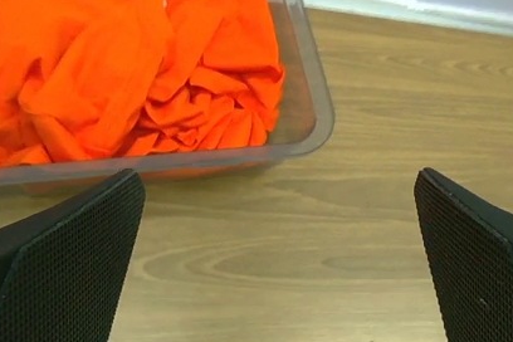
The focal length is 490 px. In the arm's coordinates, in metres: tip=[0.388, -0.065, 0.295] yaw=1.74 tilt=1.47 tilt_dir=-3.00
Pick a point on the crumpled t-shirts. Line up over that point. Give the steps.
Crumpled t-shirts: at (106, 76)
Going straight down, the gripper lands at: (195, 335)
Offset right in the picture ≈ -0.096 m
Offset up in the picture ≈ 0.176 m
Picture right, in the arm's axes = (cos(yaw), sin(yaw)) = (cos(1.74), sin(1.74)) = (-0.168, 0.986)
Picture up, in the arm's axes = (-sin(yaw), cos(yaw)) = (-0.986, -0.168)
Move = offset right × picture right + offset up × picture up = -0.096 × (-0.168, 0.986) + 0.176 × (-0.986, -0.168) = (-0.157, -0.124) m
Target = tip + move = (0.388, -0.065) + (-0.157, -0.124) = (0.231, -0.189) m
Distance to move = √((-0.157)² + (-0.124)²) = 0.200 m
Lined up already (within 0.02 m)? 0.200 ≥ 0.02, so no
